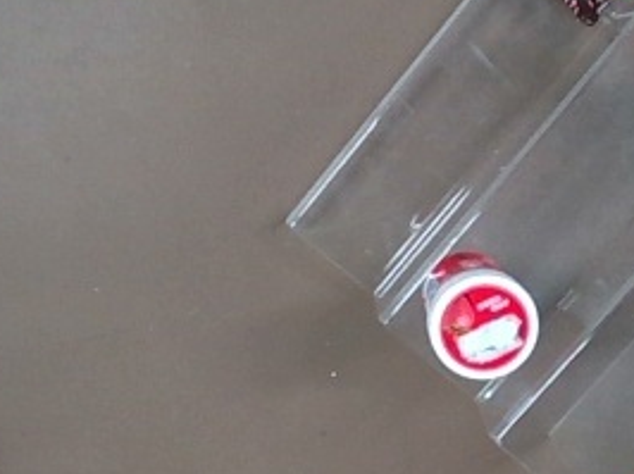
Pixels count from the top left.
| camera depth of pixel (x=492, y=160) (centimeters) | 60.5 |
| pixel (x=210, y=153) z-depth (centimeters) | 61.8 |
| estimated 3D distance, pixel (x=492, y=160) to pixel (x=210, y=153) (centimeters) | 18.1 |
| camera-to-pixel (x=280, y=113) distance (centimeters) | 61.1 |
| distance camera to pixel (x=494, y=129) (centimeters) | 60.4 |
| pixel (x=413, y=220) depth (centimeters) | 61.5 |
